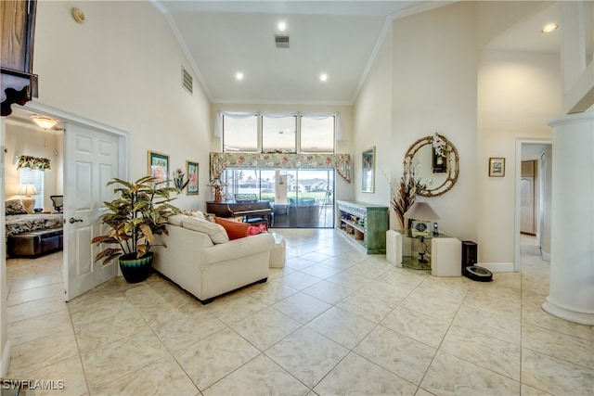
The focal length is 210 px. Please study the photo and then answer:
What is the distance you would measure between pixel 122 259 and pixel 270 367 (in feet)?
8.48

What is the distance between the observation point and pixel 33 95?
1011 millimetres

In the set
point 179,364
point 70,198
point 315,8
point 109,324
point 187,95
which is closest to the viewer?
point 179,364

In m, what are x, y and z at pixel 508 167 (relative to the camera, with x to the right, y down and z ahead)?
(3.42, -0.50, 3.47)

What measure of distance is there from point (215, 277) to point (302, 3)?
435 cm

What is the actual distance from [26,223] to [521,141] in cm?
883

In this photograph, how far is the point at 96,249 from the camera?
9.37 ft

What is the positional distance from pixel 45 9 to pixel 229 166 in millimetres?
4361

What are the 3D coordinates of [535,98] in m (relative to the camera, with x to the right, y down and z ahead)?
(3.83, -1.59, 3.43)

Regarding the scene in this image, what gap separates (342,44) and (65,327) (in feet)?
19.2

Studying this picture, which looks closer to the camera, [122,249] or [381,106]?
[122,249]

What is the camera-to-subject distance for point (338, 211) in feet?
21.3

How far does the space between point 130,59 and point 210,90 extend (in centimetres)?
306

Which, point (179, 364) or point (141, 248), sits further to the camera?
point (141, 248)

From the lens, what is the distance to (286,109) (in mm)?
6500

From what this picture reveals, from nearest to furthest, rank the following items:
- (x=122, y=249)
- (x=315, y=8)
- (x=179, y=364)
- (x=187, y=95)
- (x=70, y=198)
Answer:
(x=179, y=364)
(x=70, y=198)
(x=122, y=249)
(x=315, y=8)
(x=187, y=95)

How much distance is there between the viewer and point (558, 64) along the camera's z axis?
3.40 meters

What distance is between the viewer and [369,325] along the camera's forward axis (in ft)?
6.72

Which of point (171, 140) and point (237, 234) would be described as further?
point (171, 140)

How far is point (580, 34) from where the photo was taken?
2.20m

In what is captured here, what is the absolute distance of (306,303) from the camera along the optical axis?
244cm

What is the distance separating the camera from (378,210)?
157 inches

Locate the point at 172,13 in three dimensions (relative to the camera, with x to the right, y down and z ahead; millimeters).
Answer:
(-2177, -3220, 3738)
